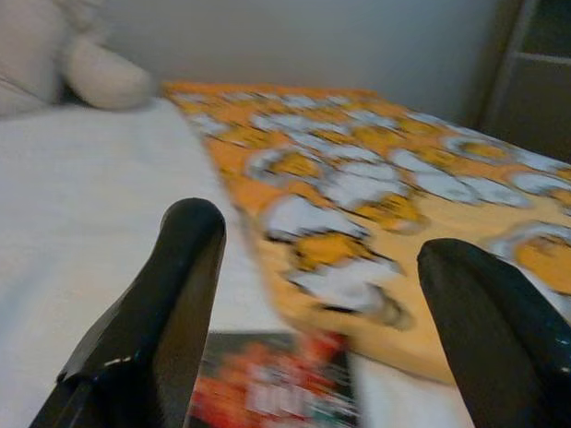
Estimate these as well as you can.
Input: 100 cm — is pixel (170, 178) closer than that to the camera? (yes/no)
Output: Yes.
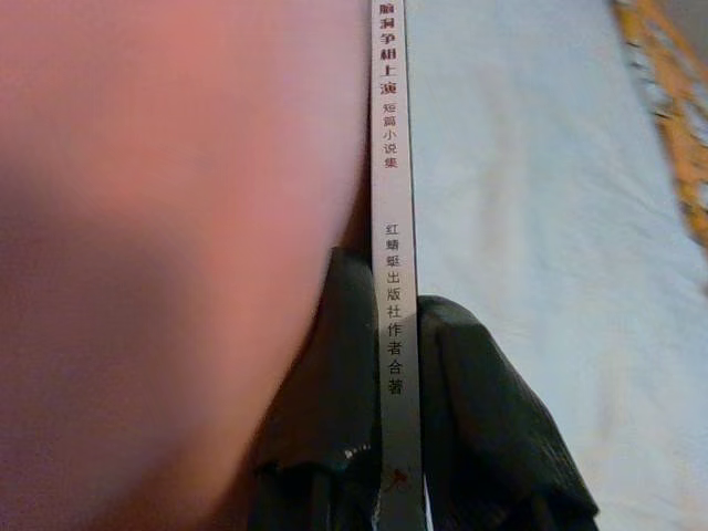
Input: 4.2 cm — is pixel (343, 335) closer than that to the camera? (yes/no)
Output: No.
